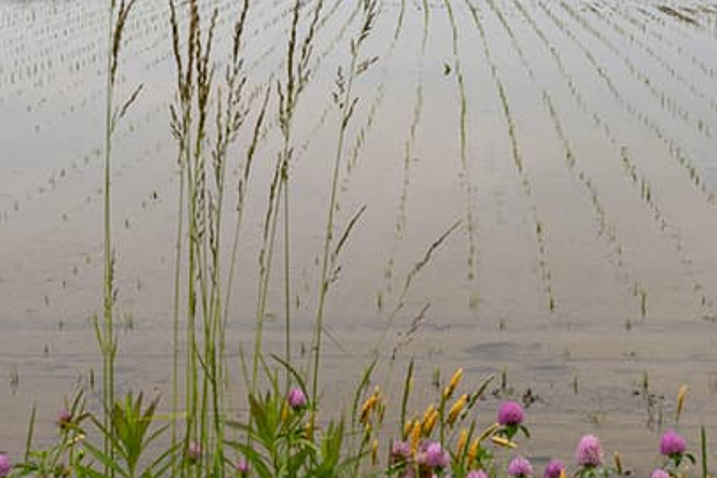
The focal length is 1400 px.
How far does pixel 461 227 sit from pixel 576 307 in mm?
1786

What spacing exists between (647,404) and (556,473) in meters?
3.31

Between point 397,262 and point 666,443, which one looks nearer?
point 666,443

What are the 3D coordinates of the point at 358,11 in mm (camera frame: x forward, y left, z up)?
(21838, 5, 3528)

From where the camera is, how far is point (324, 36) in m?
20.6

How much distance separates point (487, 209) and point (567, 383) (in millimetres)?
3471

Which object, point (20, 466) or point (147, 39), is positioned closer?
point (20, 466)

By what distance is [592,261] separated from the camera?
859cm

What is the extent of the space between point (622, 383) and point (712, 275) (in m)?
2.09

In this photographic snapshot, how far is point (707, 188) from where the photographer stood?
1070 centimetres

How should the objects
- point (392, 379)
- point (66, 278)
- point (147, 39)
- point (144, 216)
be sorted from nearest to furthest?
point (392, 379)
point (66, 278)
point (144, 216)
point (147, 39)

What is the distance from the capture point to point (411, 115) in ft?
44.8

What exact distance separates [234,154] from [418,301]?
4.23m

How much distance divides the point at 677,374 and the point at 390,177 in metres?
4.65

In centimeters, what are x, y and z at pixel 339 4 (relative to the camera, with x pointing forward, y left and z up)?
(2453, 34, 409)

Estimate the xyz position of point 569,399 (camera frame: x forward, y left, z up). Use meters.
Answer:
(6.21, -0.92, -0.70)

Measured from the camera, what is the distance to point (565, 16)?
2317cm

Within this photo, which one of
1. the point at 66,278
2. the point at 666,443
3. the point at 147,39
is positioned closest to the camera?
the point at 666,443

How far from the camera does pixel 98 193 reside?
411 inches

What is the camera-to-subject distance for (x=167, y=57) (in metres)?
18.0

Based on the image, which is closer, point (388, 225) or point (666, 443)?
point (666, 443)

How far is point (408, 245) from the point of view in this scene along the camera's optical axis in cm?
885

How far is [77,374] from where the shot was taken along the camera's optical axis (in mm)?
6442
